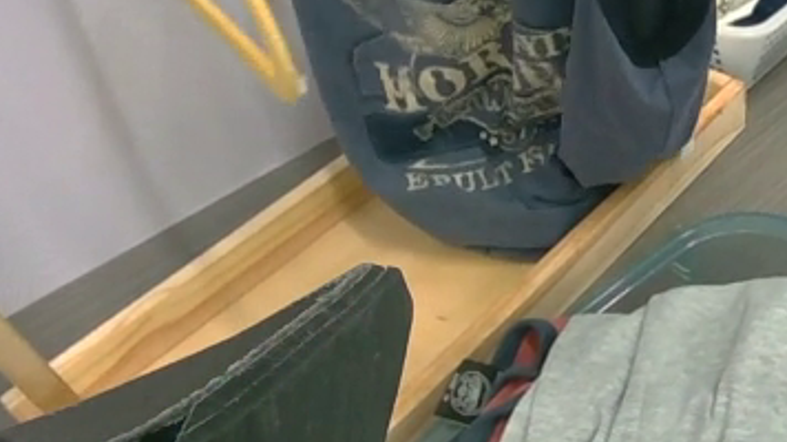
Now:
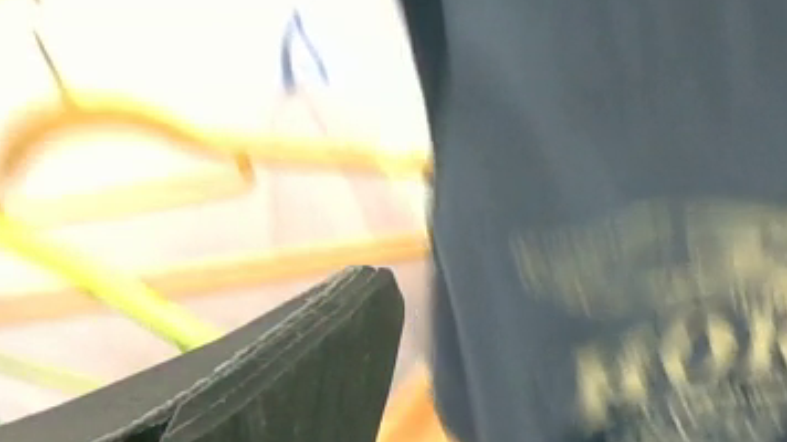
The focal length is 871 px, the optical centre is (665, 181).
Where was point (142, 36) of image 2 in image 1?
out of view
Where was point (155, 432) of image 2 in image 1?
on the gripper
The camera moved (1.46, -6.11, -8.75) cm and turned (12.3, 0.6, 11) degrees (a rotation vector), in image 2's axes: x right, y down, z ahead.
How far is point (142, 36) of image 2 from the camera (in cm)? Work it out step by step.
In image 1: out of view, so can't triangulate
Depth ≈ 67.8 cm
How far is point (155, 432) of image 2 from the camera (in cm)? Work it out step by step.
In image 1: it moves with the camera, so can't triangulate
Depth ≈ 7.9 cm
